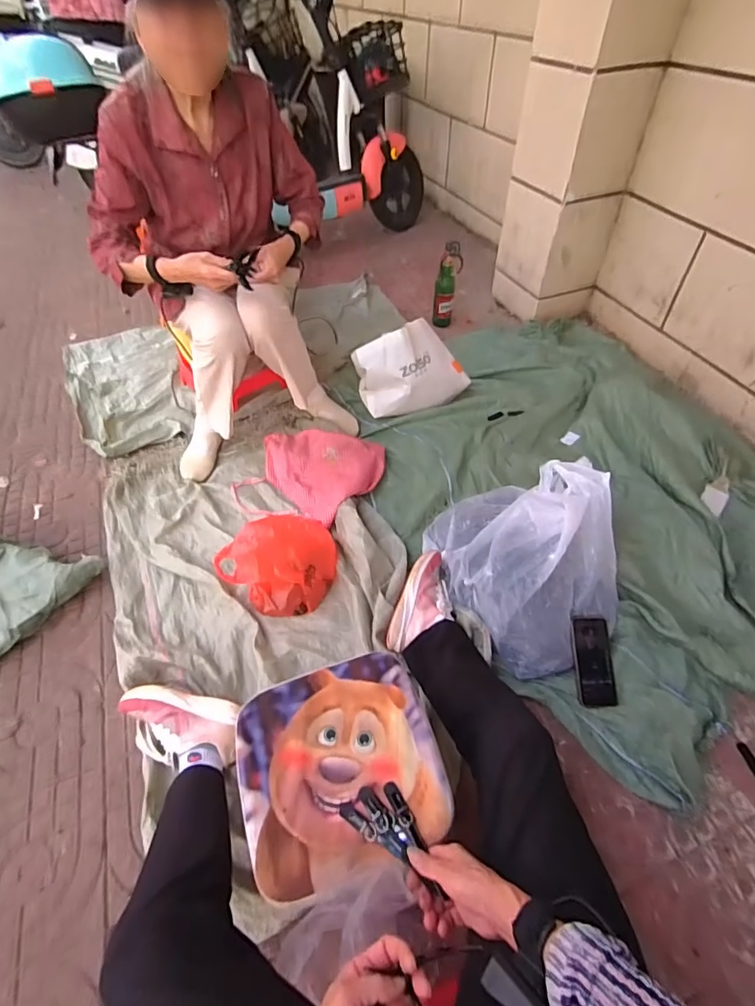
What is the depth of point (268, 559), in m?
0.99
